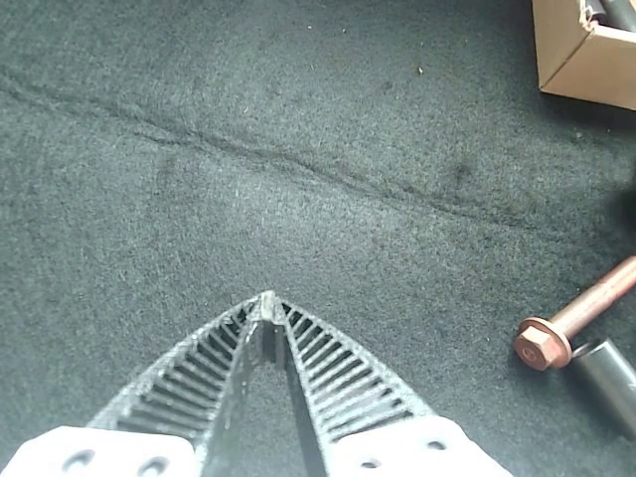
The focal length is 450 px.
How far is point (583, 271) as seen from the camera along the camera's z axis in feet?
0.607

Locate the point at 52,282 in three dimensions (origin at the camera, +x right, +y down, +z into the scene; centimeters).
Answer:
(-8.8, 1.7, 15.5)

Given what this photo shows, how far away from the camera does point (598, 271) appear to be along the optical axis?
187mm

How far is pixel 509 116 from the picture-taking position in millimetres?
210

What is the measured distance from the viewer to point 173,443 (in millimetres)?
74

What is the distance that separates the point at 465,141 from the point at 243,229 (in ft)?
0.348

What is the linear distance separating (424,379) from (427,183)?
0.257 feet

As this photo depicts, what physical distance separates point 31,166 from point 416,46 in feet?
0.581

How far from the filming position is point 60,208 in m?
0.166

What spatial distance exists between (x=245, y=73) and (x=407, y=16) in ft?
0.295

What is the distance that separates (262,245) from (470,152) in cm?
10.1

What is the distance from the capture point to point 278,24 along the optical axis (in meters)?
0.214

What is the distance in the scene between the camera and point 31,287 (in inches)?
6.06

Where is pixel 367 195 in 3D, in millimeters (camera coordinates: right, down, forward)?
(23, -15, 182)

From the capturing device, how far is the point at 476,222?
0.183m

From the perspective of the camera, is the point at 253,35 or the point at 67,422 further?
the point at 253,35

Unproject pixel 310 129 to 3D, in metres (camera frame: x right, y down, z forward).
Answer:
(0.001, -0.044, 0.192)

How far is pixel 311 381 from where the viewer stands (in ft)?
0.314

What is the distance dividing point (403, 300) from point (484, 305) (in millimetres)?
31

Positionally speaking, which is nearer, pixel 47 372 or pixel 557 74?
pixel 47 372

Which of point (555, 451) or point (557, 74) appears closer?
point (555, 451)
